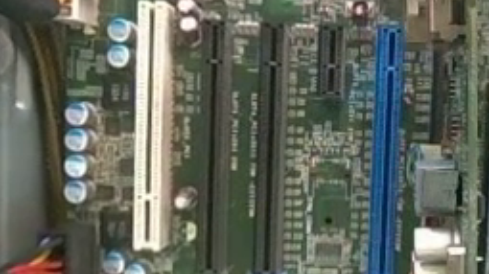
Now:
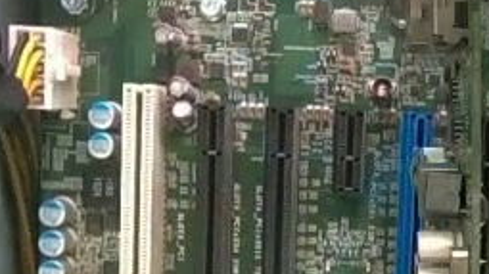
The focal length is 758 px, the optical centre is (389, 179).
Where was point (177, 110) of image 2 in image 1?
[184, 24]
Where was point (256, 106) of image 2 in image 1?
[251, 24]
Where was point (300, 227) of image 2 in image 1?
[289, 128]
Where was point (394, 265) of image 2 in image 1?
[370, 162]
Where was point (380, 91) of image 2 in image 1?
[358, 10]
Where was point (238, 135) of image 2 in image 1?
[237, 49]
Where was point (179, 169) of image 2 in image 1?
[185, 79]
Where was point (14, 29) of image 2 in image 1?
out of view
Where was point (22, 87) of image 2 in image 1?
out of view
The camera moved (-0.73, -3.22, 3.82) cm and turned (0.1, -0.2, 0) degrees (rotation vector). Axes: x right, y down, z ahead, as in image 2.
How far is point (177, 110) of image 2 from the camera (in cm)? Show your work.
In image 1: (184, 24)
Lens distortion: small
Corrected for the turn = (184, 24) rotated by (-0.1, 0.2, 0) degrees = (187, 26)
Disparity in y = 26 - 110 = -84 px
Pixels from centre = 26 - 179 = -153 px
Depth = (focal length × move down - pixels from centre × move ahead) / disparity = (758 × (-3.22) - (-153) × 3.82) / (-84) = (-2440.76 - (-584.46)) / (-84) = -1856.3 / (-84) = 22.1 cm
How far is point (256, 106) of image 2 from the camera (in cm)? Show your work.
In image 1: (251, 24)
Lens distortion: small
Corrected for the turn = (251, 24) rotated by (-0.1, 0.2, 0) degrees = (254, 25)
Disparity in y = 25 - 106 = -81 px
Pixels from centre = 25 - 179 = -154 px
Depth = (focal length × move down - pixels from centre × move ahead) / disparity = (758 × (-3.22) - (-154) × 3.82) / (-81) = (-2440.76 - (-588.28)) / (-81) = -1852.48 / (-81) = 22.9 cm
